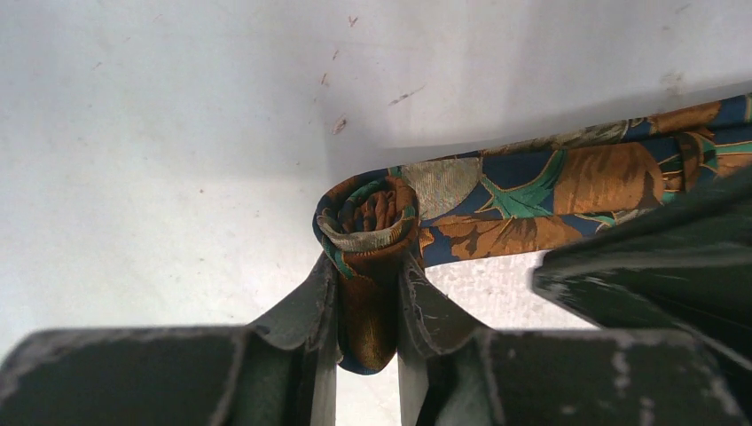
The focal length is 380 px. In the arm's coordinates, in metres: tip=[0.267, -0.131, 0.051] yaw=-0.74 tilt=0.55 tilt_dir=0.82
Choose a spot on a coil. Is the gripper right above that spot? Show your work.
Coil: pixel (368, 217)
Spot straight below the gripper: (372, 259)
Error right in the picture ≈ -0.001 m
Error up in the picture ≈ 0.018 m
Picture right, in the arm's axes = (cos(yaw), sin(yaw)) = (cos(-0.74), sin(-0.74)) = (0.738, -0.674)
Picture up, in the arm's axes = (-sin(yaw), cos(yaw)) = (0.674, 0.738)
Move = error right × picture right + error up × picture up = -0.001 × (0.738, -0.674) + 0.018 × (0.674, 0.738) = (0.011, 0.014) m
Target = tip + move = (0.267, -0.131) + (0.011, 0.014) = (0.278, -0.117) m
Distance to move = √(0.011² + 0.014²) = 0.018 m
Lined up (within 0.02 m)? 0.018 < 0.02, so yes
